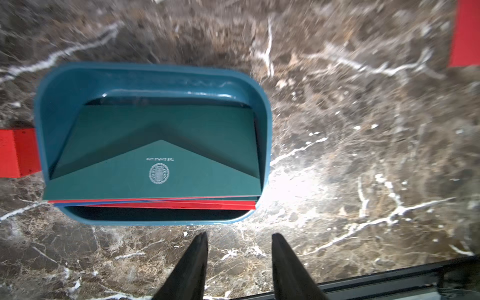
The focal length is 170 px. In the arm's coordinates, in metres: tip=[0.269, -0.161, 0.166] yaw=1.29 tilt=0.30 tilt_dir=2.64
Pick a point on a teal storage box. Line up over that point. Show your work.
Teal storage box: at (79, 83)
Spot straight below the gripper: (230, 179)
Gap right in the picture ≈ -0.166 m
Gap up in the picture ≈ 0.098 m
Picture right, in the arm's axes = (cos(yaw), sin(yaw)) = (cos(1.29), sin(1.29)) = (0.277, 0.961)
Picture up, in the arm's axes = (-sin(yaw), cos(yaw)) = (-0.961, 0.277)
Move = gap right × picture right + gap up × picture up = -0.166 × (0.277, 0.961) + 0.098 × (-0.961, 0.277) = (-0.140, -0.132) m
Goal = tip + move = (0.269, -0.161) + (-0.140, -0.132) = (0.129, -0.293) m
Distance to move = √((-0.140)² + (-0.132)²) = 0.192 m
Lined up already (within 0.02 m)? 0.192 ≥ 0.02, so no
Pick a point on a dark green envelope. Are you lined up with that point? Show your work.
Dark green envelope: at (155, 151)
Spot straight below the gripper: (230, 179)
Gap right in the picture ≈ -0.079 m
Gap up in the picture ≈ 0.029 m
Picture right, in the arm's axes = (cos(yaw), sin(yaw)) = (cos(1.29), sin(1.29)) = (0.277, 0.961)
Picture up, in the arm's axes = (-sin(yaw), cos(yaw)) = (-0.961, 0.277)
Move = gap right × picture right + gap up × picture up = -0.079 × (0.277, 0.961) + 0.029 × (-0.961, 0.277) = (-0.050, -0.068) m
Goal = tip + move = (0.269, -0.161) + (-0.050, -0.068) = (0.219, -0.229) m
Distance to move = √((-0.050)² + (-0.068)²) = 0.084 m
Lined up (within 0.02 m)? 0.084 ≥ 0.02, so no
